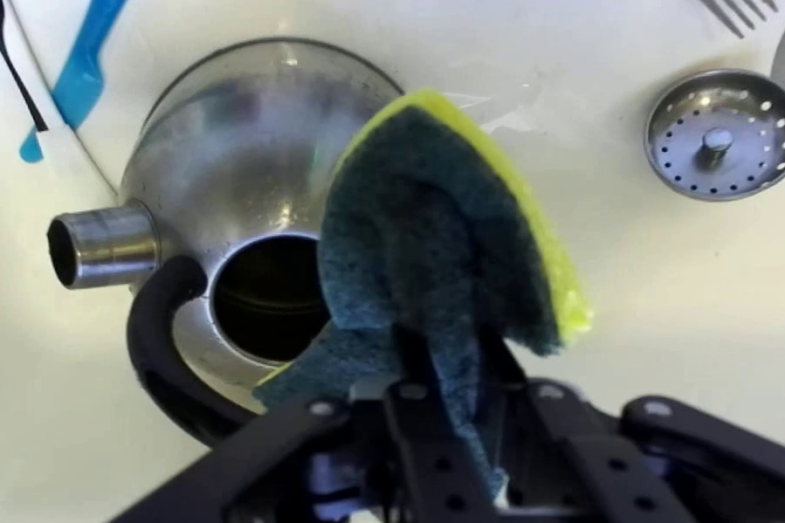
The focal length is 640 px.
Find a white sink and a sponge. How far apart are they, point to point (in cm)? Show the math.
White sink: pixel (679, 282), depth ≈ 45.4 cm
Sponge: pixel (373, 255), depth ≈ 15.3 cm
Offset across the image ≈ 23.9 cm
Depth offset = 45.4 - 15.3 = 30.1 cm
Distance = √(offset across the image² + depth offset²) = √(23.9² + 30.1²) = 38.4 cm
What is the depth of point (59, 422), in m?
0.405
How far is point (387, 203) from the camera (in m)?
0.147
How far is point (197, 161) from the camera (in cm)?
29.8
